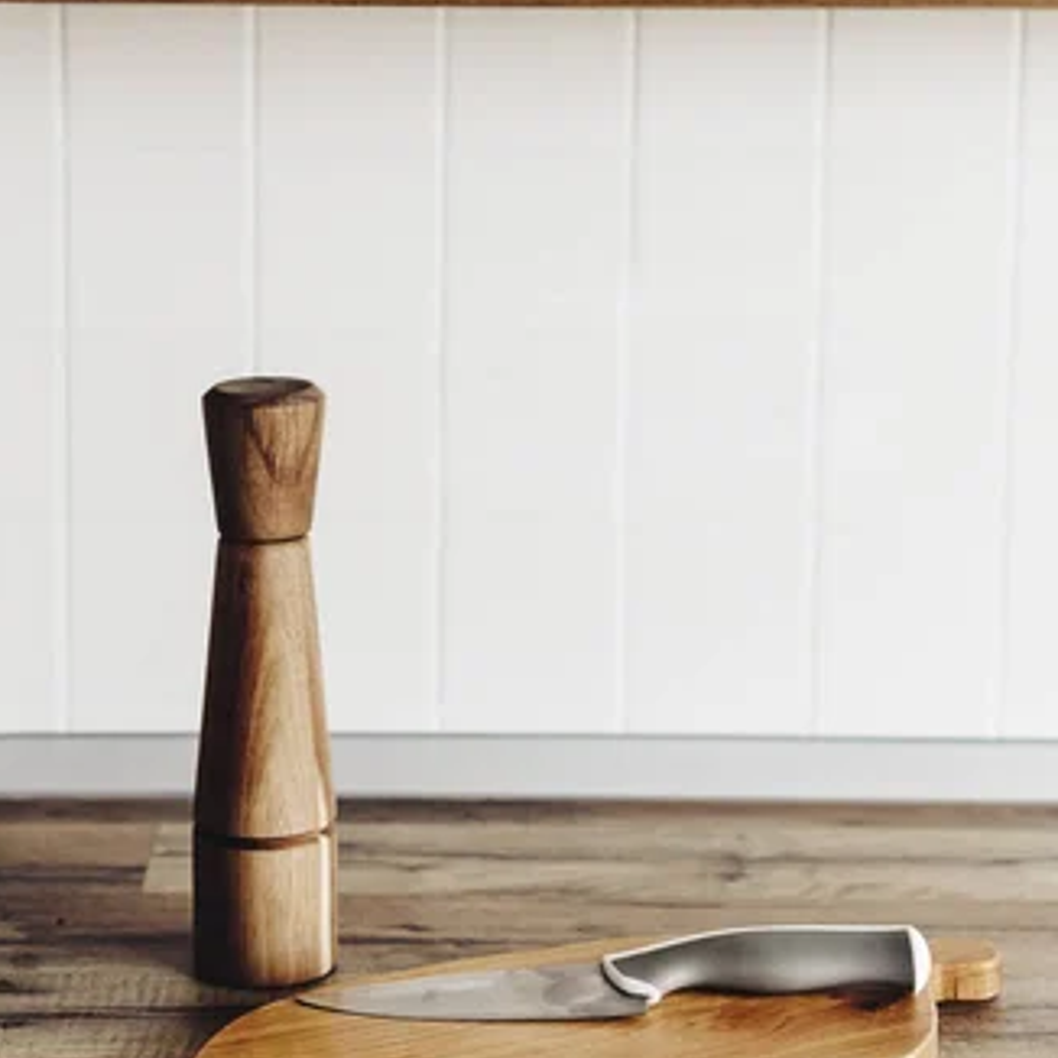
[request] Exceeds 0.1 ft in width: the wooden pepper mill at (x=264, y=702)? Reply YES or NO.
[reply] YES.
[request] What's the overall length of the wooden pepper mill at (x=264, y=702)? Give it in feet. Number only.
[reply] 0.9
[request] In this picture, how far from the camera is the wooden pepper mill at (x=264, y=702)? Give it in feet. Number only.
[reply] 5.7
[request] Need to know how long the kitchen knife at (x=657, y=978) is before moving on. Give it in feet. Number only.
[reply] 1.0
[request] Check whether the width of the kitchen knife at (x=657, y=978) is under 0.2 ft. Reply YES or NO.
[reply] YES.
